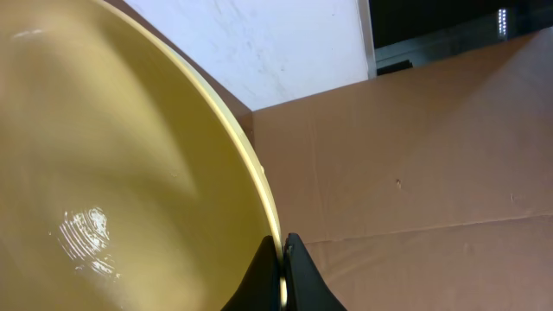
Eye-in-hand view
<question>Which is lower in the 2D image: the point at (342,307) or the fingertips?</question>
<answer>In the 2D image, the point at (342,307) appears lower than the fingertips.</answer>
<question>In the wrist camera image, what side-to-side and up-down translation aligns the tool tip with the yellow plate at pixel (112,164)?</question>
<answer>Approximately 7.8 cm to the left and 1.1 cm up.</answer>
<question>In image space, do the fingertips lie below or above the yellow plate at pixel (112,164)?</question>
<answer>In the image, the fingertips are below the yellow plate at pixel (112,164).</answer>
